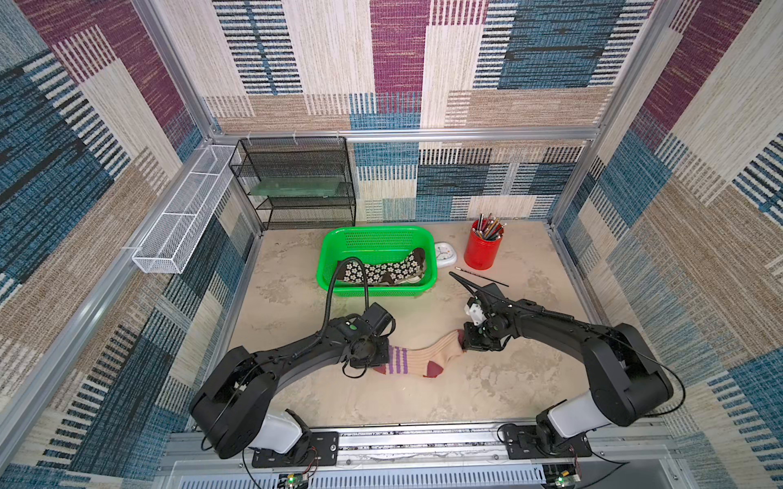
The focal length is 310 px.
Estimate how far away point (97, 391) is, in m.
0.587
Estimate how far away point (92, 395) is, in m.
0.579
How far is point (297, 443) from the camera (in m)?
0.638
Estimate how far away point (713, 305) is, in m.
0.648
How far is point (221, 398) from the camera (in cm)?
45.3
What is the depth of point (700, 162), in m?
0.665
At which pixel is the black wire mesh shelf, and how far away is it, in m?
(294, 180), 1.085 m
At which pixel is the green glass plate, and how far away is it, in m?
(320, 186), 1.088 m
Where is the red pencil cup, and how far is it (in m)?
(483, 241), 0.983 m
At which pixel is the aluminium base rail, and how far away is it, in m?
(511, 457), 0.733 m
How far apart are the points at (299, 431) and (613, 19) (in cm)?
118.7
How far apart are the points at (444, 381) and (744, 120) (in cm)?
84.3
